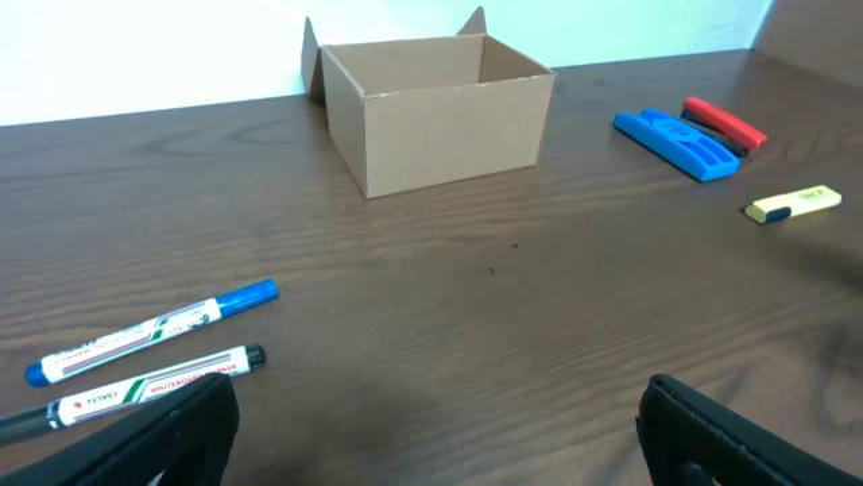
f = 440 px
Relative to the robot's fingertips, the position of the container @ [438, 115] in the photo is higher.
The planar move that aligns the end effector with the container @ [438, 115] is 0.3 cm to the right and 0.5 cm up.
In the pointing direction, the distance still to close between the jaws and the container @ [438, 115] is 31.7 cm.
